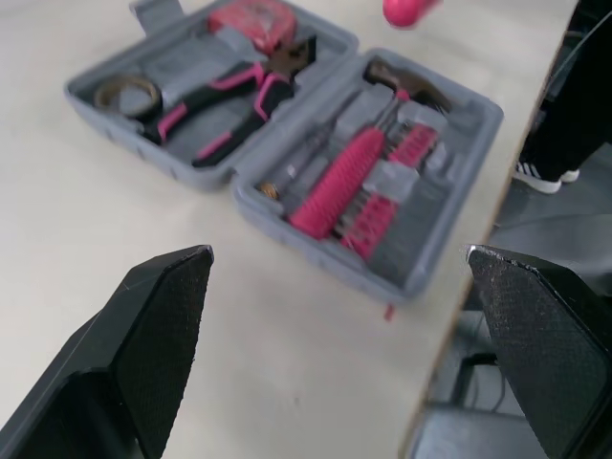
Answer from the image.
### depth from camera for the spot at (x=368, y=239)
I'd estimate 20.9 centimetres.

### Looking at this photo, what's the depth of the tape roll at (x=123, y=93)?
Maybe 24.6 centimetres.

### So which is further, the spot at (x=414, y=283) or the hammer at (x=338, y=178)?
The hammer at (x=338, y=178) lies farther out.

